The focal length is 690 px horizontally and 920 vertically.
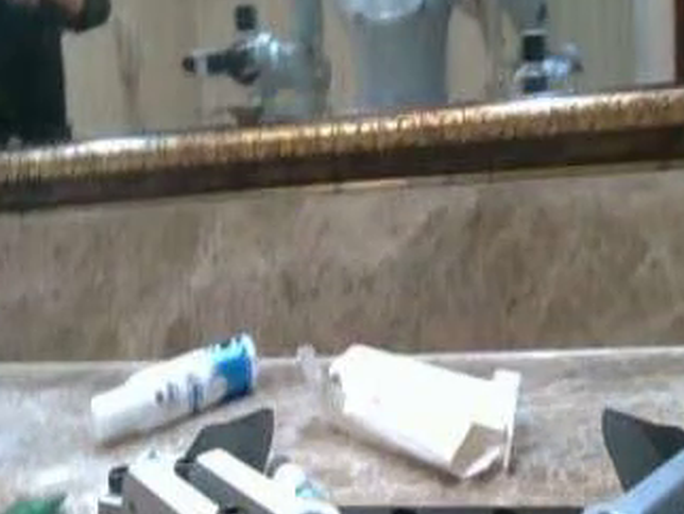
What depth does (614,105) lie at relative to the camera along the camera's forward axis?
0.57 m

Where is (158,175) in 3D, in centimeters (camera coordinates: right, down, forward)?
(-18.1, -6.2, 70.8)

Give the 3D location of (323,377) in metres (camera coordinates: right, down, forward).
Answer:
(-0.013, 0.071, 0.562)

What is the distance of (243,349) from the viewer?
25.25 inches

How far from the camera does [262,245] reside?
2.273 ft

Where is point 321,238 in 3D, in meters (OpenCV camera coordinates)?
(-0.018, -0.014, 0.675)

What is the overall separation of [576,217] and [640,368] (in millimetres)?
111

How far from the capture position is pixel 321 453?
0.54 m

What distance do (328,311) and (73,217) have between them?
0.927 ft

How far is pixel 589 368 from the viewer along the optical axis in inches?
23.20

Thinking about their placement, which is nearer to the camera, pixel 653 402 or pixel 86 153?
pixel 653 402

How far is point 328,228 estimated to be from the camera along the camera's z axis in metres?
0.67

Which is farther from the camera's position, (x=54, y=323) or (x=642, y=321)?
(x=54, y=323)

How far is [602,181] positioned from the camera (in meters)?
0.59

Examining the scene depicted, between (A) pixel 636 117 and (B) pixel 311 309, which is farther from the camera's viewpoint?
(B) pixel 311 309

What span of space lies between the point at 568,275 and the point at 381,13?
2.794 feet

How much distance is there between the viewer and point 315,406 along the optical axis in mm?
608

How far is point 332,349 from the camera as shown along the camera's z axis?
68.5 centimetres

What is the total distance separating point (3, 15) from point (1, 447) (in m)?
1.31

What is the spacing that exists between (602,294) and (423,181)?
0.18 m

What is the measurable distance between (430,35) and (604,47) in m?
1.60

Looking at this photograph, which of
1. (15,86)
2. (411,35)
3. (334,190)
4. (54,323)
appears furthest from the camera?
(15,86)

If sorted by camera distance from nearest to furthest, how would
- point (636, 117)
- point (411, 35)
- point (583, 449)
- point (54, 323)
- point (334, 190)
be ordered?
point (583, 449) < point (636, 117) < point (334, 190) < point (54, 323) < point (411, 35)
